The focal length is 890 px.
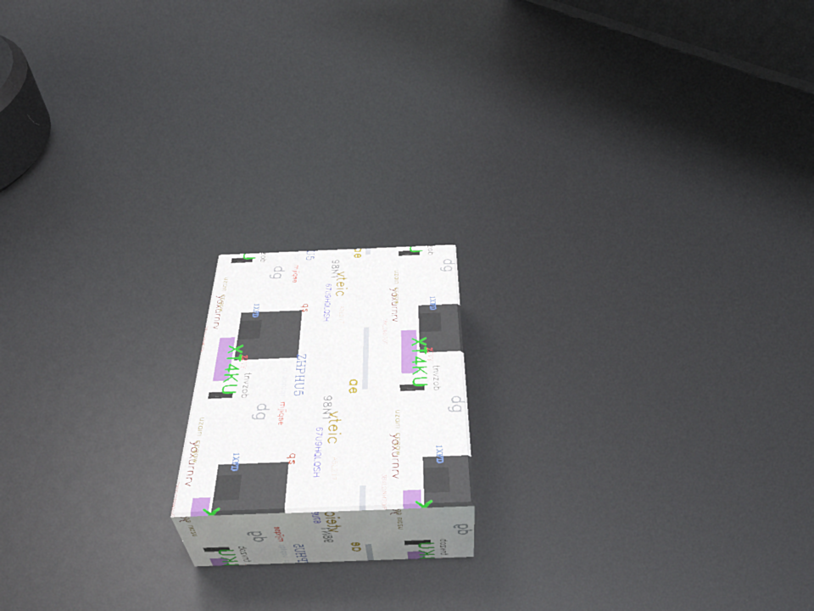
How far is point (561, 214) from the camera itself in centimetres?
32.2

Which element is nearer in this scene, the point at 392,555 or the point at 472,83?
the point at 392,555

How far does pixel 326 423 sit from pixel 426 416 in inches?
1.02

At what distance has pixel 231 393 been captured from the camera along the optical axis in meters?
0.24

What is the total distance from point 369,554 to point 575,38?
265 millimetres

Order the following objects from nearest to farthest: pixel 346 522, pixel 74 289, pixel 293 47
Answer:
pixel 346 522
pixel 74 289
pixel 293 47

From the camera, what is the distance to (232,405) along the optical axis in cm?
23.7

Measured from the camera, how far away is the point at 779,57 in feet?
1.16

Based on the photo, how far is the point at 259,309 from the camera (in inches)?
10.22

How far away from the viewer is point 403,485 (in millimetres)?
218

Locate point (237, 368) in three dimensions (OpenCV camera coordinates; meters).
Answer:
(-0.047, 0.017, 0.245)

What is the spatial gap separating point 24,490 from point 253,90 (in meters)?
0.20

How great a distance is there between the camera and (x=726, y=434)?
0.26 metres

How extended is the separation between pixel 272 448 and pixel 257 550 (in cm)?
2.7

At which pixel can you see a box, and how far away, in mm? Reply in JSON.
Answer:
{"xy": [329, 412], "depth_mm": 234}

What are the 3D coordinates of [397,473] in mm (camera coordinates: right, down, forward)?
(-2, 42, 220)

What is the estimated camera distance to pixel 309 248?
0.32 meters

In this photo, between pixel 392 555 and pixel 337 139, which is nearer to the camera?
pixel 392 555
